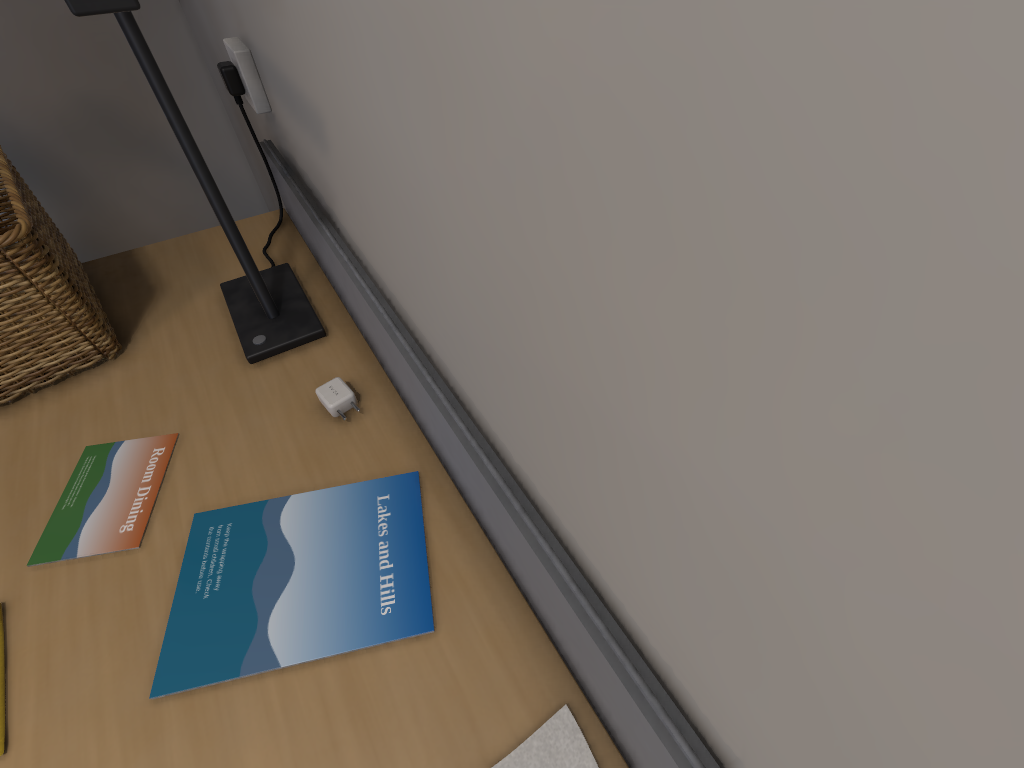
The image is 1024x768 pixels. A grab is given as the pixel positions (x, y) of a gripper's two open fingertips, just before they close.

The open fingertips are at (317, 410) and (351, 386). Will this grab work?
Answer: Yes

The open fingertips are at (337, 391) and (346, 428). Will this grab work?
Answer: No

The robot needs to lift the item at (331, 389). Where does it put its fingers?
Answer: [[321, 417], [360, 392]]

